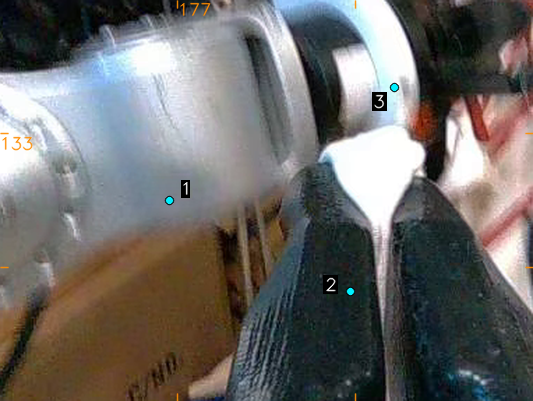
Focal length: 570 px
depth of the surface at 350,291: 2.5 inches.
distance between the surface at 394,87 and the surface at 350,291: 4.7 inches.
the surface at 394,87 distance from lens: 6.7 inches.
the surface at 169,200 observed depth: 6.5 inches.
